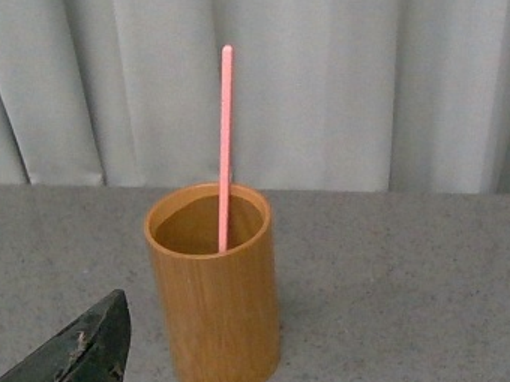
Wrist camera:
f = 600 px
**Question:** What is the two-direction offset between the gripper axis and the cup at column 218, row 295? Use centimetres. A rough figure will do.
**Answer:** You'd move 7 centimetres left and 18 centimetres down.

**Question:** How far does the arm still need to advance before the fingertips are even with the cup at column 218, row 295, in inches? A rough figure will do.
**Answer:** That'd be 8 inches.

